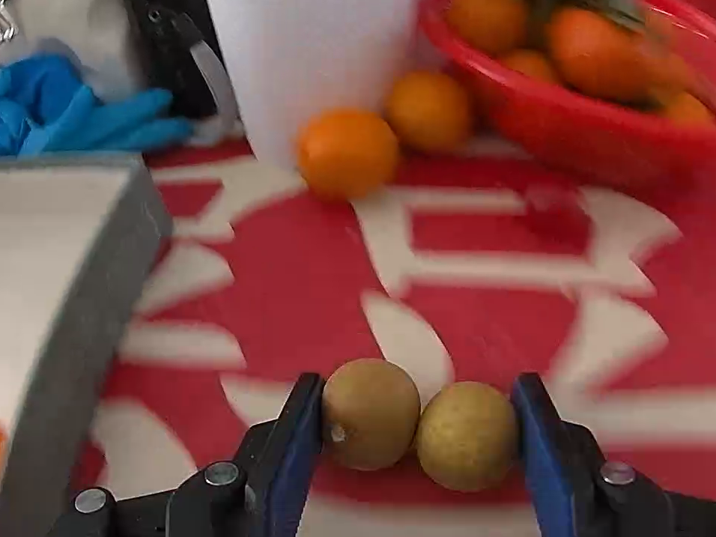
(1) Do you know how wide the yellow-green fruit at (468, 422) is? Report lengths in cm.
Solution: 2.4 cm wide.
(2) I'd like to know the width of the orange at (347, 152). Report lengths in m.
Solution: It's about 0.038 m across.
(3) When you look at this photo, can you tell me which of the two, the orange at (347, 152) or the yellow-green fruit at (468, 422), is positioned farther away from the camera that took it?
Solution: The orange is further.
